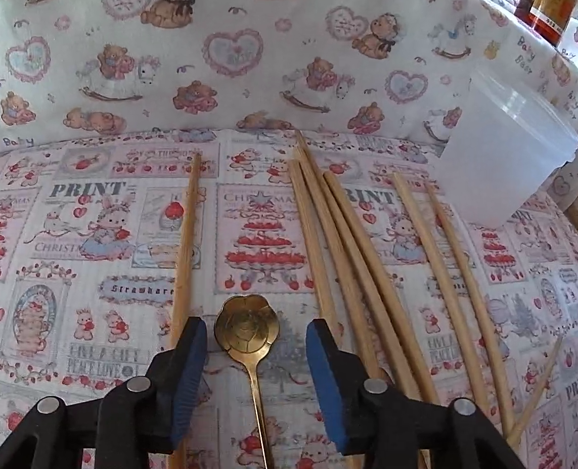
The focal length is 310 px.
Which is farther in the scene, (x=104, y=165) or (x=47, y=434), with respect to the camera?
(x=104, y=165)

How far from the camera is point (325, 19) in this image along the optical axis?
0.517ft

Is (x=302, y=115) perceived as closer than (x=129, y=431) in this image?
No

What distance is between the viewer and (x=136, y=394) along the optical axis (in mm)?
63

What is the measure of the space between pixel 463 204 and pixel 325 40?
0.15m

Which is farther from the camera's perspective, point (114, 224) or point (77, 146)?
point (77, 146)

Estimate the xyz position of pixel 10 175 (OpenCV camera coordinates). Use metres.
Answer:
(-0.203, -0.047, 0.158)

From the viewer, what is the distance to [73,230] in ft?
0.47

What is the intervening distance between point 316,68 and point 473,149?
12.3 cm

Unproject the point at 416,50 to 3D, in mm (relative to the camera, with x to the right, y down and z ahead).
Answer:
(95, -131, 181)

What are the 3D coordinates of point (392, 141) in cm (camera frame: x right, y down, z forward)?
(9.0, -8.0, 24.9)

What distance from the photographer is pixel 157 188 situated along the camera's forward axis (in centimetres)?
17.3

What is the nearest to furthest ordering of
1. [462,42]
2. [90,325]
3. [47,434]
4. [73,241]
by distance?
[47,434], [90,325], [73,241], [462,42]

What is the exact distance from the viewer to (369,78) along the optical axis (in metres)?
0.20

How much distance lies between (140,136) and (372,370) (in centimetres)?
20.8

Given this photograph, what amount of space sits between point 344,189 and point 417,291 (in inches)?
3.16

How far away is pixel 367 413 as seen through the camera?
0.07 metres

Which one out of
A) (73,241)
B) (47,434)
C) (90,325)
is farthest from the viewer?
(73,241)

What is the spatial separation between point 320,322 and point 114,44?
0.18 meters

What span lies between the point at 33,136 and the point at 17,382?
177 millimetres

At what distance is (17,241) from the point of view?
0.431 feet

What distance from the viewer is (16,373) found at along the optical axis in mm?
92

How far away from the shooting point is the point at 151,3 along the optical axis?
124mm
